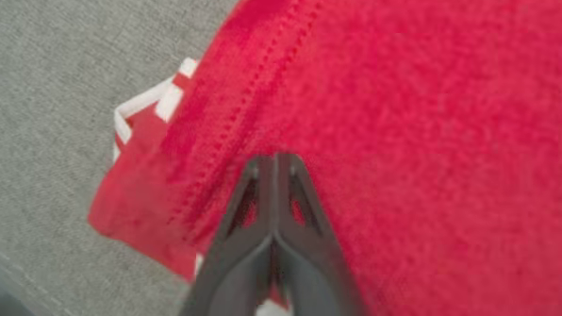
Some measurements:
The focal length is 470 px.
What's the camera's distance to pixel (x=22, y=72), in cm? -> 15.2 cm from the camera.
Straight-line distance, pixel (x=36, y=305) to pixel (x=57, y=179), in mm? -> approx 43 mm
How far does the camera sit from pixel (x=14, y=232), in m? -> Its depth is about 0.154 m.
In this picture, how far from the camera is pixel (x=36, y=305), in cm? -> 15.2 cm from the camera.
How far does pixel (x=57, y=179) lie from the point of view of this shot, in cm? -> That's 14.9 cm.
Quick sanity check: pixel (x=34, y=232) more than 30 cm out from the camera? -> nope
